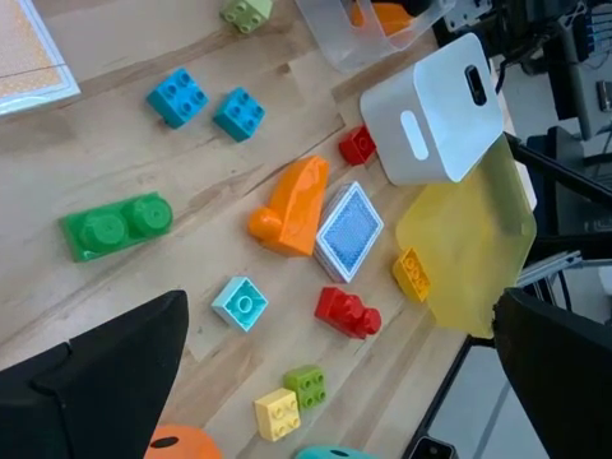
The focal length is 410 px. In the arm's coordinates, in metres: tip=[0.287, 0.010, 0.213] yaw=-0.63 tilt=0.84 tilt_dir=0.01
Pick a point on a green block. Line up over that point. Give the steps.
Green block: at (107, 228)
Going straight down, the gripper lands at: (93, 290)
Gap right in the picture: about -0.003 m
Gap up in the picture: about 0.038 m
Picture right, in the arm's axes = (cos(yaw), sin(yaw)) = (cos(-0.63), sin(-0.63)) = (0.808, -0.589)
Picture up, in the arm's axes = (-sin(yaw), cos(yaw)) = (0.589, 0.808)
Move = gap right * picture right + gap up * picture up = -0.003 * (0.808, -0.589) + 0.038 * (0.589, 0.808) = (0.020, 0.032) m
Goal = tip + move = (0.287, 0.010) + (0.020, 0.032) = (0.307, 0.042) m
Length of the move = sqrt(0.020^2 + 0.032^2) = 0.038 m
Lined up before moving (within 0.02 m)? 0.038 >= 0.02, so no
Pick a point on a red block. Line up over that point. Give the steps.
Red block: at (342, 311)
Going straight down, the gripper lands at: (93, 290)
Gap right in the picture: about 0.215 m
Gap up in the picture: about -0.024 m
Picture right, in the arm's axes = (cos(yaw), sin(yaw)) = (cos(-0.63), sin(-0.63)) = (0.808, -0.589)
Picture up, in the arm's axes = (-sin(yaw), cos(yaw)) = (0.589, 0.808)
Move = gap right * picture right + gap up * picture up = 0.215 * (0.808, -0.589) + (-0.024) * (0.589, 0.808) = (0.160, -0.146) m
Goal = tip + move = (0.287, 0.010) + (0.160, -0.146) = (0.447, -0.136) m
Length of the move = sqrt(0.160^2 + (-0.146)^2) = 0.217 m
Lined up before moving (within 0.02 m)? 0.217 >= 0.02, so no
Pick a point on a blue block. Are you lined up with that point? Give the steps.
Blue block: at (177, 100)
Going straight down, the gripper lands at: (93, 290)
Gap right in the picture: about 0.047 m
Gap up in the picture: about 0.142 m
Picture right, in the arm's axes = (cos(yaw), sin(yaw)) = (cos(-0.63), sin(-0.63)) = (0.808, -0.589)
Picture up, in the arm's axes = (-sin(yaw), cos(yaw)) = (0.589, 0.808)
Move = gap right * picture right + gap up * picture up = 0.047 * (0.808, -0.589) + 0.142 * (0.589, 0.808) = (0.122, 0.087) m
Goal = tip + move = (0.287, 0.010) + (0.122, 0.087) = (0.409, 0.097) m
Length of the move = sqrt(0.122^2 + 0.087^2) = 0.150 m
Lined up (within 0.02 m)? 0.150 >= 0.02, so no
